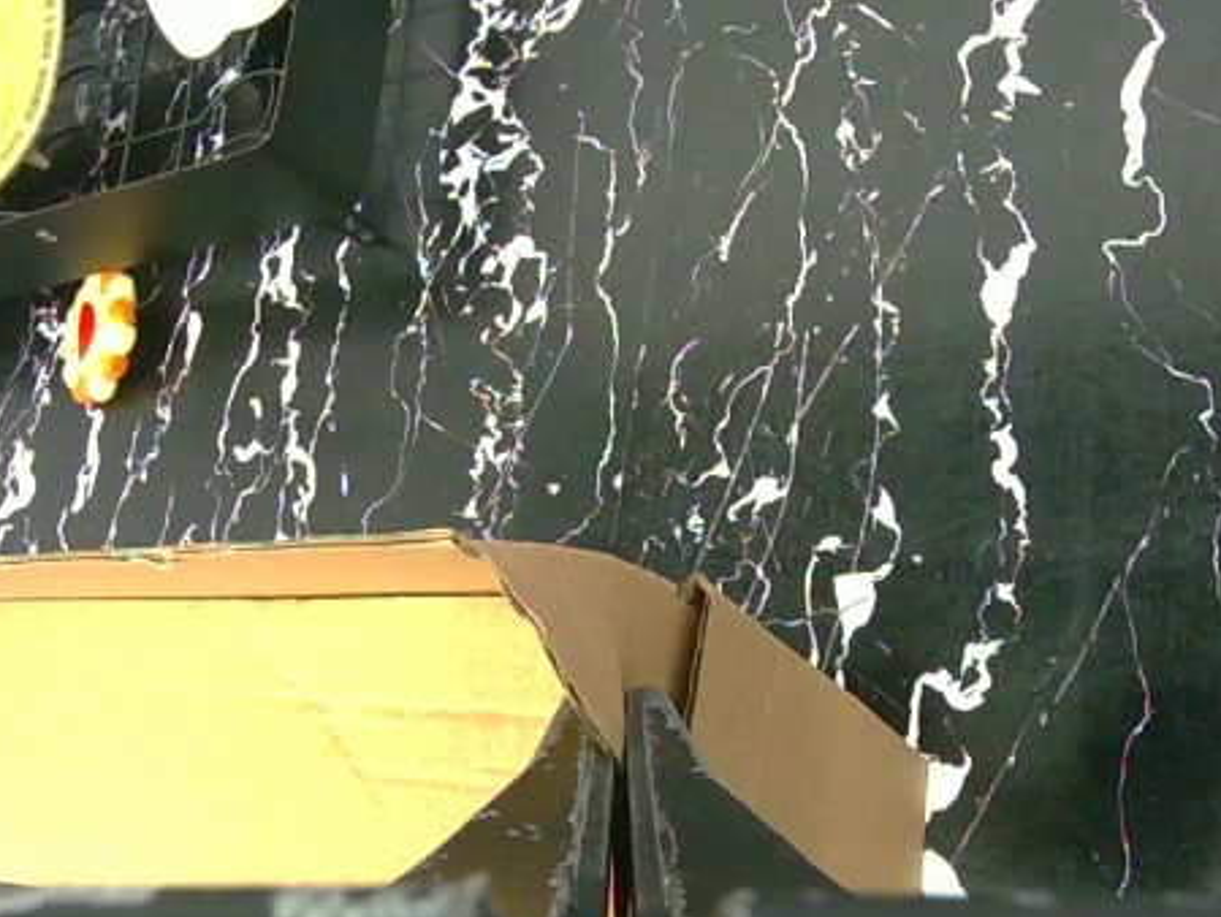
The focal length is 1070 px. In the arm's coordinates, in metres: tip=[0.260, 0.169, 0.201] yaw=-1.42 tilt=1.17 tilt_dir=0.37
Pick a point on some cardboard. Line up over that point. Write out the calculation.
Cardboard: at (291, 712)
Spot straight below the gripper: (917, 773)
Error right in the picture ≈ -0.077 m
Error up in the picture ≈ 0.006 m
Picture right, in the arm's axes = (cos(yaw), sin(yaw)) = (cos(-1.42), sin(-1.42)) = (0.150, -0.989)
Picture up, in the arm's axes = (-sin(yaw), cos(yaw)) = (0.989, 0.150)
Move = error right × picture right + error up × picture up = -0.077 × (0.150, -0.989) + 0.006 × (0.989, 0.150) = (-0.006, 0.077) m
Goal = tip + move = (0.260, 0.169) + (-0.006, 0.077) = (0.254, 0.246) m
Length of the move = √((-0.006)² + 0.077²) = 0.077 m
Lined up to begin with (within 0.02 m)? 0.077 ≥ 0.02, so no
